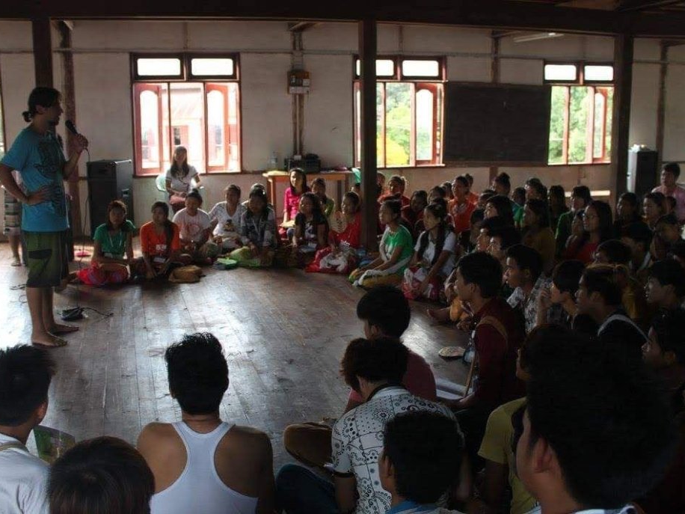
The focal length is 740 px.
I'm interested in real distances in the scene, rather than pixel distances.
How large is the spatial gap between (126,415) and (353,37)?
8.07 m

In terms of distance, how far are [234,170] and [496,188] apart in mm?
4328

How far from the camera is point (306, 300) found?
6.28 meters

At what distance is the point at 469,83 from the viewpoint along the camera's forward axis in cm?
1116

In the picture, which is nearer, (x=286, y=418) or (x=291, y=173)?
(x=286, y=418)

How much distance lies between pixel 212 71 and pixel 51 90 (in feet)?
18.9

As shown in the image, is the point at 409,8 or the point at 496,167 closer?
the point at 409,8

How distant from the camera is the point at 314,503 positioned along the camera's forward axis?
241 centimetres

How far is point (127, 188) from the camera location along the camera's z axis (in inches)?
375

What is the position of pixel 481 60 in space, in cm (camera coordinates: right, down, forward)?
(214, -302, 1140)

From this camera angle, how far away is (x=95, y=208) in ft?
29.8

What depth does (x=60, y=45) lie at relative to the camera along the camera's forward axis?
374 inches

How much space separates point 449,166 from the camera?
37.2 feet

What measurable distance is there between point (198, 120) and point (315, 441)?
817 centimetres

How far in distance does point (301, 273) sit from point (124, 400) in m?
3.60

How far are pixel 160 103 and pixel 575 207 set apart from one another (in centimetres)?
600

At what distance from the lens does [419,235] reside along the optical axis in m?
6.59

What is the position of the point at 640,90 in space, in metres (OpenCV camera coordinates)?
(4.94, -2.76, 12.32)

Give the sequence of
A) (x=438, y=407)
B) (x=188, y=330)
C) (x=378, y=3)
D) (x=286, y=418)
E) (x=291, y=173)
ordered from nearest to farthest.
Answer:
1. (x=438, y=407)
2. (x=286, y=418)
3. (x=188, y=330)
4. (x=378, y=3)
5. (x=291, y=173)

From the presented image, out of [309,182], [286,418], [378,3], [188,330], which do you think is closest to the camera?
[286,418]

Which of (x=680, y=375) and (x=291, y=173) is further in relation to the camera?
(x=291, y=173)

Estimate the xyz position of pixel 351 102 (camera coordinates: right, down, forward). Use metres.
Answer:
(0.13, -2.27, 10.81)

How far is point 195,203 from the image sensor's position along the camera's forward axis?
7881 millimetres
